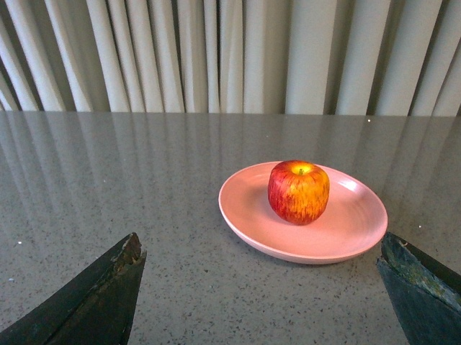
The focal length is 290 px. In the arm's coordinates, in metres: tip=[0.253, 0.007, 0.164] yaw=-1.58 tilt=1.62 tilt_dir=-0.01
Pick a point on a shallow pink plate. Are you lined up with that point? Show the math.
Shallow pink plate: at (346, 230)
Going straight down, the gripper lands: below the picture
Error right in the picture ≈ 0.127 m
Error up in the picture ≈ 0.184 m
Picture right, in the arm's axes = (cos(yaw), sin(yaw)) = (cos(-1.58), sin(-1.58)) = (-0.009, -1.000)
Picture up, in the arm's axes = (-sin(yaw), cos(yaw)) = (1.000, -0.009)
Move = error right × picture right + error up × picture up = 0.127 × (-0.009, -1.000) + 0.184 × (1.000, -0.009) = (0.183, -0.129) m
Goal = tip + move = (0.253, 0.007) + (0.183, -0.129) = (0.436, -0.122) m
Length of the move = √(0.183² + (-0.129)²) = 0.224 m
Lined up (within 0.02 m)? 0.224 ≥ 0.02, so no
